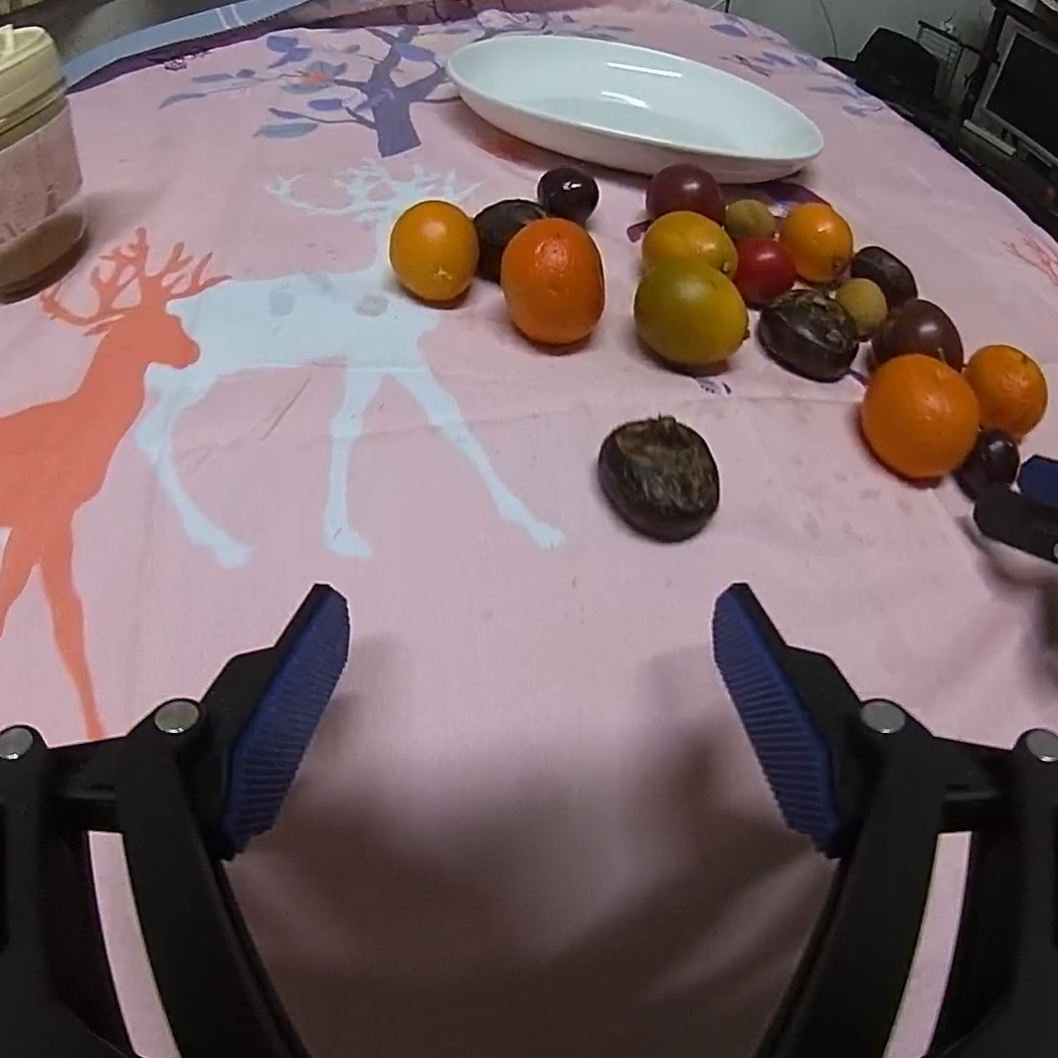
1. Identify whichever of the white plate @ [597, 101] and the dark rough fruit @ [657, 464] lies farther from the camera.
The white plate
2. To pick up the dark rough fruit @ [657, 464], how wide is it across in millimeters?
32 millimeters
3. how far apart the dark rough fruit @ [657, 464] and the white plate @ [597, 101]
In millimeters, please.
340 millimeters
